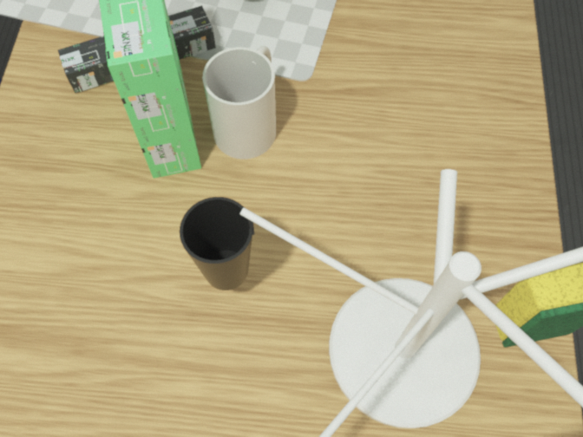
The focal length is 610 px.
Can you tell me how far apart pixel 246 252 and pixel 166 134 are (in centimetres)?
19.4

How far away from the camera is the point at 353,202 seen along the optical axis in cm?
73.0

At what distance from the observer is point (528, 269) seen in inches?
18.39

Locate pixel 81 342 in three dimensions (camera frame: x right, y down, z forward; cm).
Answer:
(-22.6, 13.4, 65.4)

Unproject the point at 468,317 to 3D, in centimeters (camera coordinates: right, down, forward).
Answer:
(19.3, 10.8, 67.0)

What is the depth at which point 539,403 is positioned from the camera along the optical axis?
0.632 meters

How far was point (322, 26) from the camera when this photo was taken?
0.843 metres

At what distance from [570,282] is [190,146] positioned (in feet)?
1.374

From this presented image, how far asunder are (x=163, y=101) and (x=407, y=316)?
0.339 metres

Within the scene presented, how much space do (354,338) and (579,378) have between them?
0.807 meters

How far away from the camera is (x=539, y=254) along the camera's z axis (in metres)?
0.703

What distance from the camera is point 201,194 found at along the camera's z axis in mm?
733

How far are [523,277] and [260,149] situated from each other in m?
0.373

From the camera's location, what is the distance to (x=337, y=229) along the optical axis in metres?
0.714

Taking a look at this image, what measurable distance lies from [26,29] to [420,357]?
26.67 inches

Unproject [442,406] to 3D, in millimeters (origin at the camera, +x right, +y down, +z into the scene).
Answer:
(151, 188, 616)

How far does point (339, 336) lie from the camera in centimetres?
64.5

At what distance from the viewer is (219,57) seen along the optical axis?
68.5 cm
